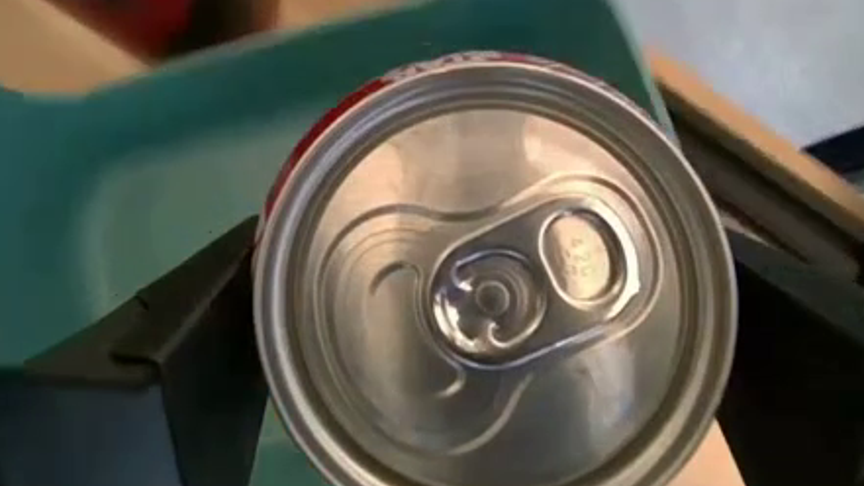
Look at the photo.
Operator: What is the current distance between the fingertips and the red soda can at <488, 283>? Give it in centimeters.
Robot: 3.5cm away.
